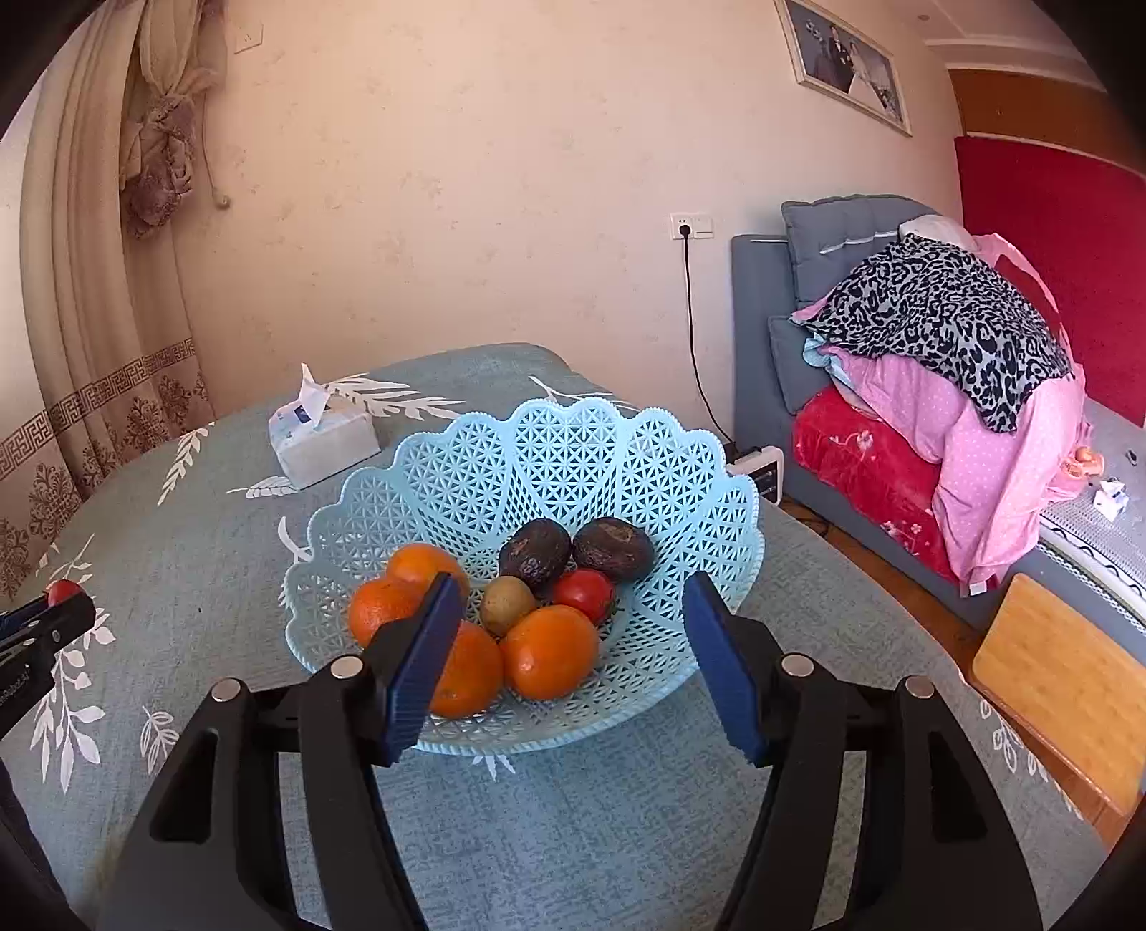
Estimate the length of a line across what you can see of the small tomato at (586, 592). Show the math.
Real size ≈ 2.6 cm
Opposite edges: (558, 578), (611, 605)
Apparent size = √((611 − 558)² + (605 − 578)²) = 59 px
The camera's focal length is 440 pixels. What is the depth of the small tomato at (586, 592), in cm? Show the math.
Distance = focal length × real size ÷ apparent size = 440 × 2.6 ÷ 59 = 19.4 cm
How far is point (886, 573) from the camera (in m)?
1.024
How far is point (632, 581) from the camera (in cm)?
21.1
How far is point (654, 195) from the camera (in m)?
1.158
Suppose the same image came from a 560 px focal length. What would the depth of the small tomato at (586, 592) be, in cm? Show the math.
Distance = focal length × real size ÷ apparent size = 560 × 2.6 ÷ 59 = 24.7 cm
